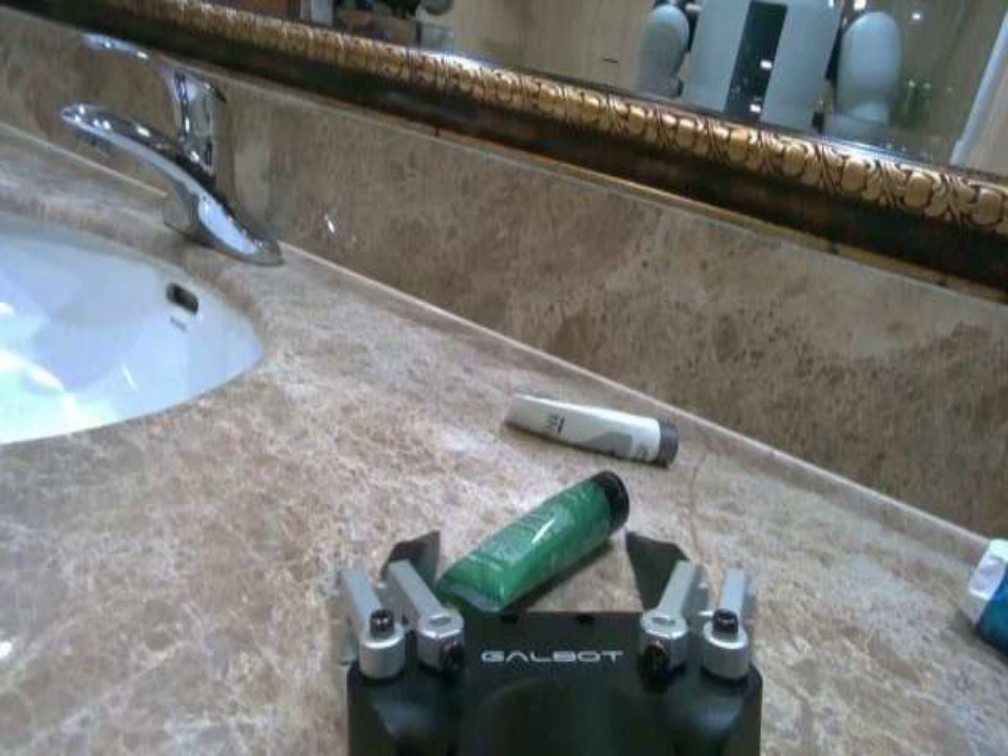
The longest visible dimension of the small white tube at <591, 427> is 11.5 centimetres.
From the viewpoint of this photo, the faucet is 46.8 centimetres away.
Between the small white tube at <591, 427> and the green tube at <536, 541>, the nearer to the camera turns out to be the green tube.
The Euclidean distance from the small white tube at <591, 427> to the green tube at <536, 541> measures 13.0 centimetres.
